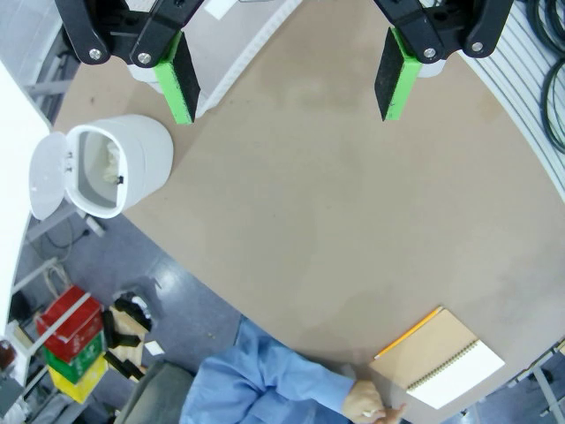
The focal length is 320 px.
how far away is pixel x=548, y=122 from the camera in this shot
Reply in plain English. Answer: In this image, the depth of pixel x=548, y=122 is roughly 50.2 centimeters.
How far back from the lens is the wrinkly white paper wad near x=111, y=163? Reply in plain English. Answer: Looking through the camera, the wrinkly white paper wad near x=111, y=163 is about 44.2 centimeters away.
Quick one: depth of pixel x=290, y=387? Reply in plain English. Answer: The z-distance from the camera to pixel x=290, y=387 is 56.8 centimeters.
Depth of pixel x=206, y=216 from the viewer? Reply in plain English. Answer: The range from the camera to pixel x=206, y=216 is 54.7 centimeters.
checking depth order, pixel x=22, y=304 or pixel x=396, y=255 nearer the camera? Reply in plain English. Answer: Of pixel x=22, y=304 and pixel x=396, y=255, the shallower in depth is pixel x=396, y=255.
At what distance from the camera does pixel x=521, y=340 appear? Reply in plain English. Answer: In this image, the depth of pixel x=521, y=340 is roughly 54.0 centimeters.
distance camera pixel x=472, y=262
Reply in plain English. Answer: From where the picture was taken, pixel x=472, y=262 is about 49.9 centimeters away.
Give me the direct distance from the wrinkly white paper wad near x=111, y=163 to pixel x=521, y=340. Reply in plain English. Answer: The direct distance between the wrinkly white paper wad near x=111, y=163 and pixel x=521, y=340 works out to 89.6 centimeters.
